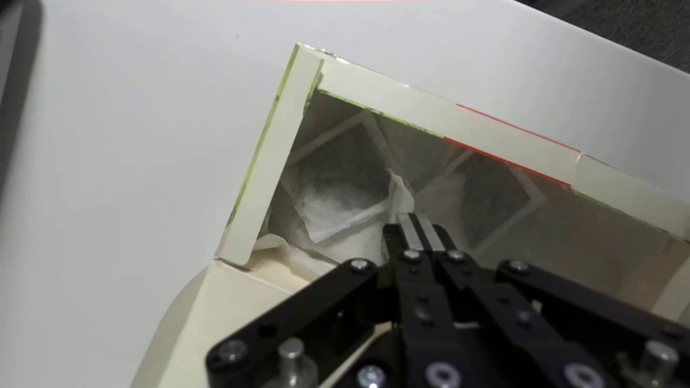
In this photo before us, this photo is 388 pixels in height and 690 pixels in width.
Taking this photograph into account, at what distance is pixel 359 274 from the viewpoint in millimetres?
117

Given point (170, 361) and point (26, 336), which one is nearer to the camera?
point (170, 361)

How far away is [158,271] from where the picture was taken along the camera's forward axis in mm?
364

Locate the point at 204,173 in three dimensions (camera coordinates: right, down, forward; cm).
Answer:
(-12.4, -2.0, 34.7)

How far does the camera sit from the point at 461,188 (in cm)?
26.7

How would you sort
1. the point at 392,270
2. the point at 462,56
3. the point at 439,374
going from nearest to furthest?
the point at 439,374
the point at 392,270
the point at 462,56

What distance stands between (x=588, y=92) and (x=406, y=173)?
0.579 ft

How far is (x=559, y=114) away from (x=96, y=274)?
1.418ft

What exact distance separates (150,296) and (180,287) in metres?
0.032

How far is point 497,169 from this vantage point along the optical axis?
264mm

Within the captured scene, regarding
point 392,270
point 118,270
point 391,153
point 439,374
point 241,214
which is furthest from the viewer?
point 118,270

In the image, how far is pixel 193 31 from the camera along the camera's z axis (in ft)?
1.079

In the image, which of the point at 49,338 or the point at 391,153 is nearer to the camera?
the point at 391,153

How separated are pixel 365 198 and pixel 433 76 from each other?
12.8 centimetres

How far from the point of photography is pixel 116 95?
34.2 centimetres

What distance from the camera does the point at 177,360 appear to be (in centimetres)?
22.1

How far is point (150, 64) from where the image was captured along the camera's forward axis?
0.336m

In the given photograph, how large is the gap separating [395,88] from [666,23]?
1.470 m

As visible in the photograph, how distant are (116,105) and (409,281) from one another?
0.333m

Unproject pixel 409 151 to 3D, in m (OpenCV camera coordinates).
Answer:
(0.043, -0.030, 0.261)

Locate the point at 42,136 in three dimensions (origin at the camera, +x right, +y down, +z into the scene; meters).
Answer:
(-0.269, -0.053, 0.352)

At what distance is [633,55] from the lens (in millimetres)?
308
